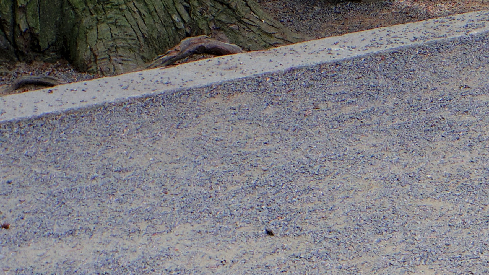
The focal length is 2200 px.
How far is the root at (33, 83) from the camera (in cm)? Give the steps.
Edges: (9, 89), (65, 83)
Real size: about 10.8 cm
Size in the image = sqrt((65 - 9)^2 + (89 - 83)^2) = 56 px
Distance = focal length * real size / size in the image = 2200 * 10.8 / 56 = 424.3 cm
